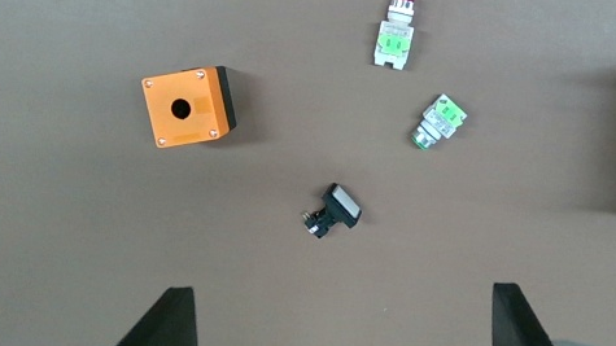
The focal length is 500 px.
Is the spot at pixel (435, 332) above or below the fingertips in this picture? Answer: In the picture, the spot at pixel (435, 332) is below the fingertips.
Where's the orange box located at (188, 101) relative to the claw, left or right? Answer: Going by the photo, left.
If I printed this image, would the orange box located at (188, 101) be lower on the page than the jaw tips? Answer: No.
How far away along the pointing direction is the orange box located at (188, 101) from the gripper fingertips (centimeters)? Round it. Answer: Looks like 37cm.
